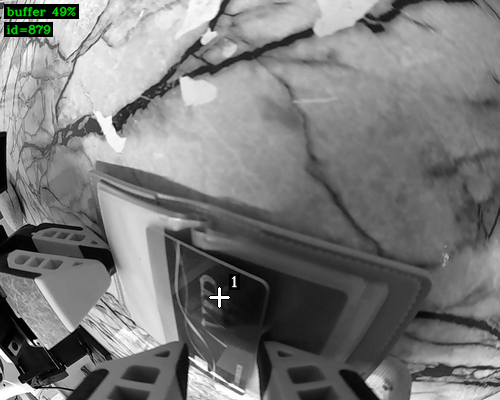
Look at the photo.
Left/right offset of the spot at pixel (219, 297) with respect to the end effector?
Left: 0.4 centimetres

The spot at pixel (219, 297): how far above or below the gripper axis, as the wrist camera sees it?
Up: 1.3 centimetres

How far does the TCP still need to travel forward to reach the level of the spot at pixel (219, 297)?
0.7 centimetres

